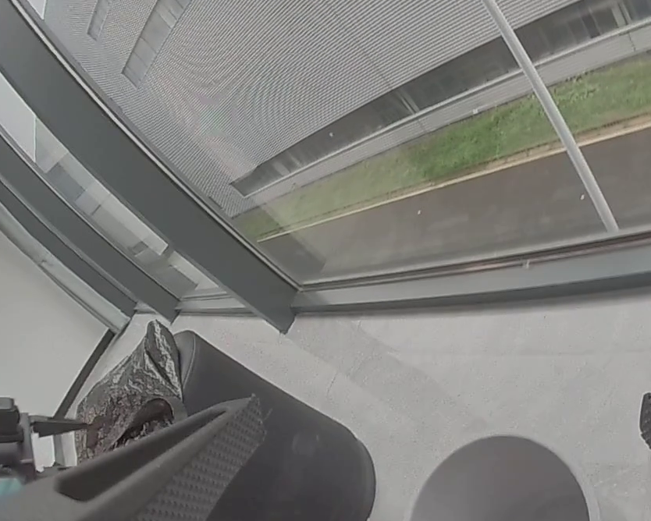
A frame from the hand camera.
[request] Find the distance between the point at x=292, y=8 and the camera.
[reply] Roughly 58.1 centimeters
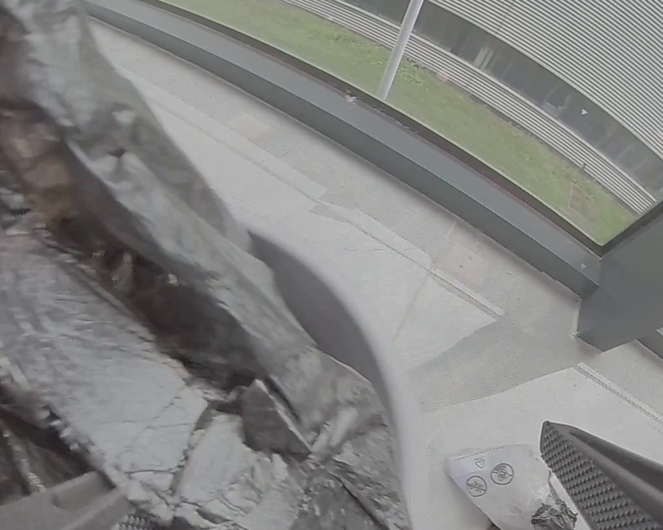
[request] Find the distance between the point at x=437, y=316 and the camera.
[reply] Roughly 41.8 centimeters
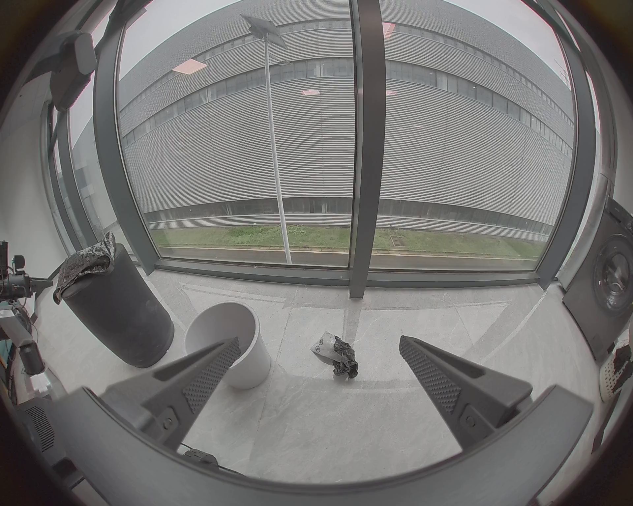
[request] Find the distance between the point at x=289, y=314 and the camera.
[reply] Roughly 71.6 centimeters
